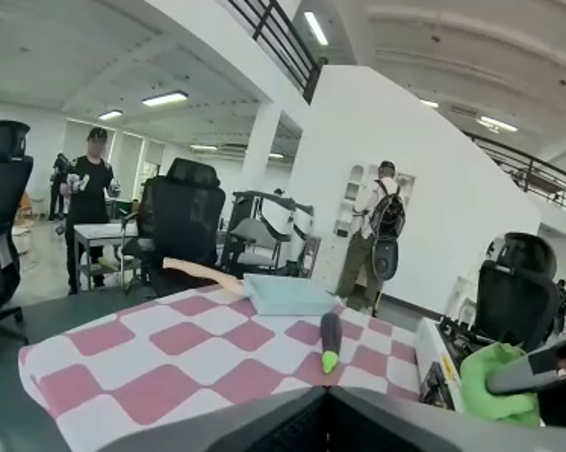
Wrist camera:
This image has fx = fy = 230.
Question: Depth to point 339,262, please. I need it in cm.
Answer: 289.9 cm

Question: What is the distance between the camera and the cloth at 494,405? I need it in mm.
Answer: 103 mm

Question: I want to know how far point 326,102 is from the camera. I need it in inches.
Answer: 143.3 in

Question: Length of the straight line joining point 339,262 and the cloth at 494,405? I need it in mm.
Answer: 2868 mm

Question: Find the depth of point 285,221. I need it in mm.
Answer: 2603 mm

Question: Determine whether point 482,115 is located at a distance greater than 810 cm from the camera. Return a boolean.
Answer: False

